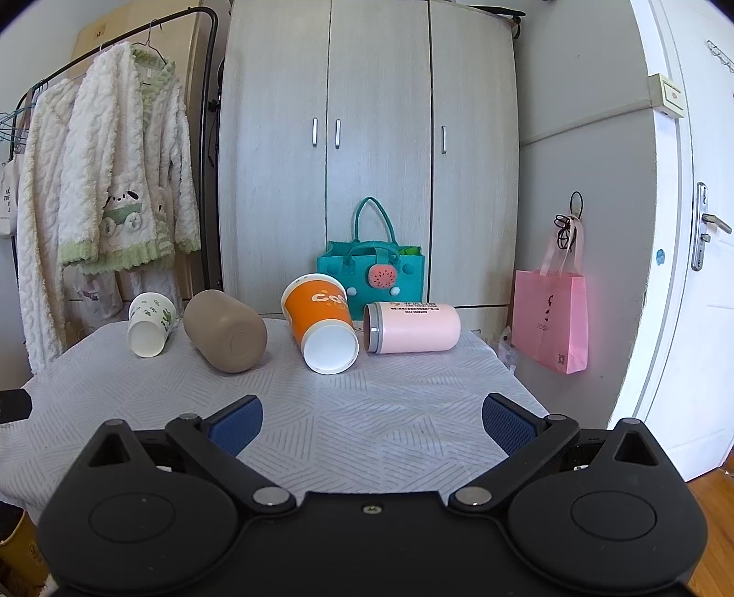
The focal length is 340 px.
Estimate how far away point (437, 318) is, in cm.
40.2
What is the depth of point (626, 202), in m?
0.616
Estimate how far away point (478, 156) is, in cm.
106.7
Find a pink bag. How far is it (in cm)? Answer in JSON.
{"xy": [550, 317], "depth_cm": 88.5}
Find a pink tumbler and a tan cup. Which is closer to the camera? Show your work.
Pink tumbler: at (412, 327), depth: about 39.5 cm
Tan cup: at (225, 338), depth: about 32.5 cm
Depths: 32.5 < 39.5
Answer: tan cup
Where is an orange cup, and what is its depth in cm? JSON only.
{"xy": [321, 322], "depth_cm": 34.8}
